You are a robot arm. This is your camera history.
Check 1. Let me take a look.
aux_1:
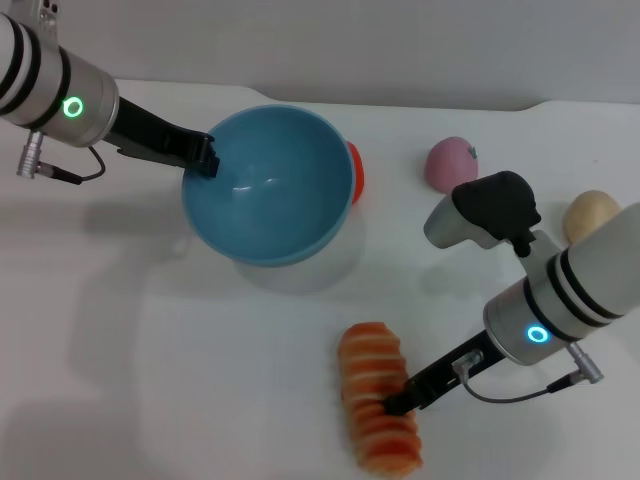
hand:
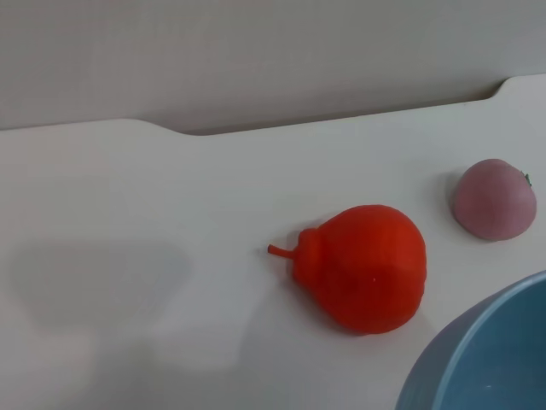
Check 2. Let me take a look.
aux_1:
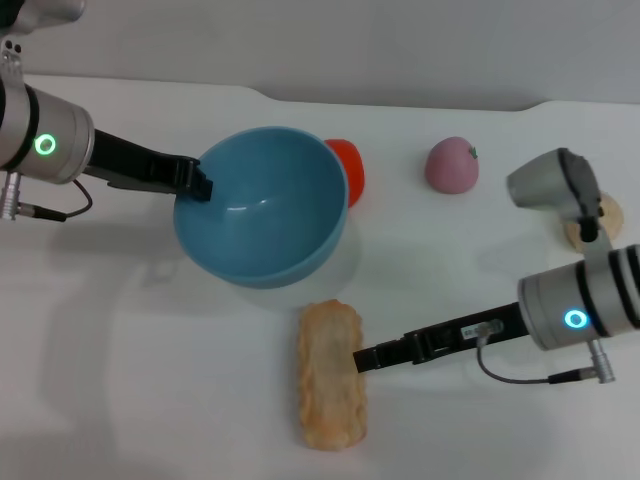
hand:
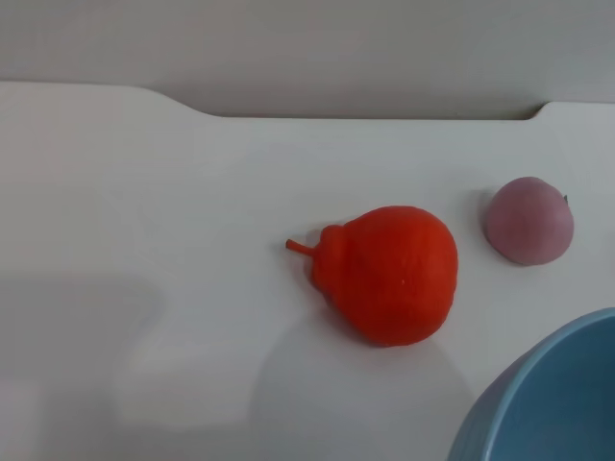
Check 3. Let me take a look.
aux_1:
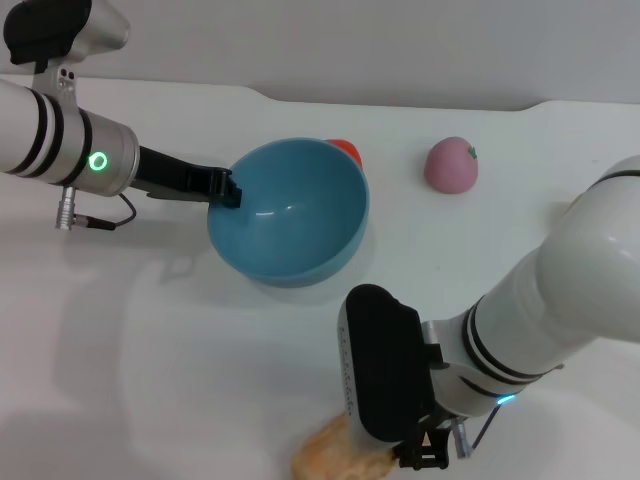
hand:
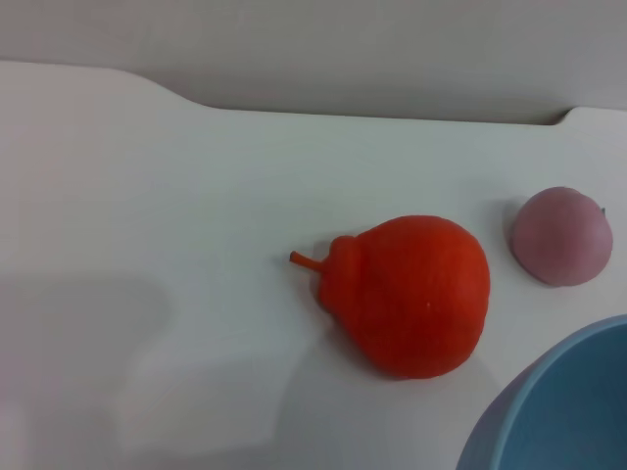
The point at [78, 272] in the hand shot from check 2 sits 31 cm from the camera.
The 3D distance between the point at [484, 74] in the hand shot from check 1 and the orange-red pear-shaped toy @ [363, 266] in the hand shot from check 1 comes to 30 cm.
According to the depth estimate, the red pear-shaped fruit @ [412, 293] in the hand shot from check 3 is 28 cm from the camera.
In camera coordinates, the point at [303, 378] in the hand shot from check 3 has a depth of 29 cm.
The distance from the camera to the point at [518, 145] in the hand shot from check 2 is 52 cm.
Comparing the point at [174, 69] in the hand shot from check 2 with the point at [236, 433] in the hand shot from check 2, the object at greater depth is the point at [174, 69] in the hand shot from check 2.
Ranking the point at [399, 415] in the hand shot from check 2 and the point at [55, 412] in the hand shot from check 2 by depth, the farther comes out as the point at [399, 415] in the hand shot from check 2.
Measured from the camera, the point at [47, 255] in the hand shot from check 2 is 31 cm away.
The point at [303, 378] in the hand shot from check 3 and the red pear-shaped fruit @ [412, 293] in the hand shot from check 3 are 7 cm apart.
